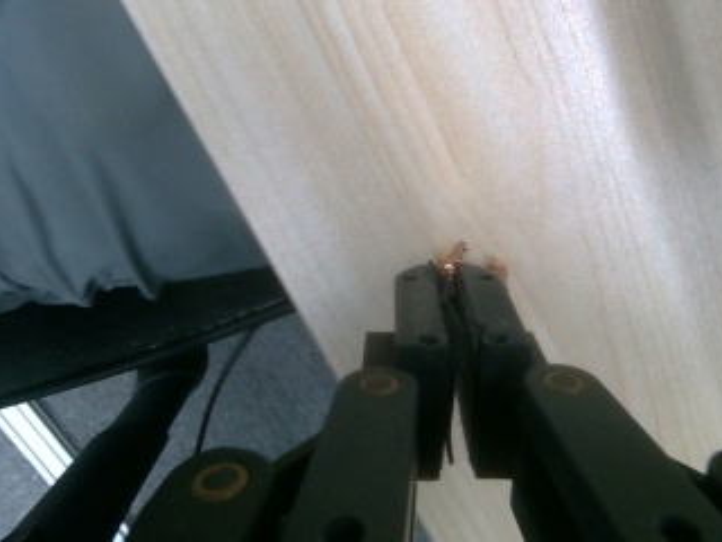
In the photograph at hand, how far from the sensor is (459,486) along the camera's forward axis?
14.6 cm

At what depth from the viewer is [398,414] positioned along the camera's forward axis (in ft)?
0.214

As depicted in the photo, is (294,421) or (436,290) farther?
(294,421)

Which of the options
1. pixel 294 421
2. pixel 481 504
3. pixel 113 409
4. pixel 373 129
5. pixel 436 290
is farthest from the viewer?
pixel 113 409

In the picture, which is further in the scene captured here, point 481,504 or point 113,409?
point 113,409

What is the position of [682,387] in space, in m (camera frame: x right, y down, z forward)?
(0.086, 0.031, 0.125)

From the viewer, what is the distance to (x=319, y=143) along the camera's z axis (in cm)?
12.0

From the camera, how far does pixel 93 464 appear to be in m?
0.324

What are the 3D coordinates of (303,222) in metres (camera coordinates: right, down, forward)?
(-0.014, -0.012, 0.127)

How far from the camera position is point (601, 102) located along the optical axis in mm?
108

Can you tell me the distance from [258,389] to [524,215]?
2.660 ft

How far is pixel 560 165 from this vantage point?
0.113 m

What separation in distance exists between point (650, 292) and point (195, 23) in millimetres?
128

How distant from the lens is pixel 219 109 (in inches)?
4.76

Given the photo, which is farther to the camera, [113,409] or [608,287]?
[113,409]

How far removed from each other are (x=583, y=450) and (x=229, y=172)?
0.102 m

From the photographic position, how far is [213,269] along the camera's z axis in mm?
236

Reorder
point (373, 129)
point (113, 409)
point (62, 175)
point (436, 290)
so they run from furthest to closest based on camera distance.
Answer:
point (113, 409) → point (62, 175) → point (373, 129) → point (436, 290)

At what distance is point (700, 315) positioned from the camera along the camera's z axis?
0.119 meters

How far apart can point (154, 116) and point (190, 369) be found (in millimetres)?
300

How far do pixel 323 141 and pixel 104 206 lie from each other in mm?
106

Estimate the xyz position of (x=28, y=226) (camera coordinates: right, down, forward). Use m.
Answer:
(-0.128, -0.017, 0.199)

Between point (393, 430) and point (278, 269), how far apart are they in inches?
3.02
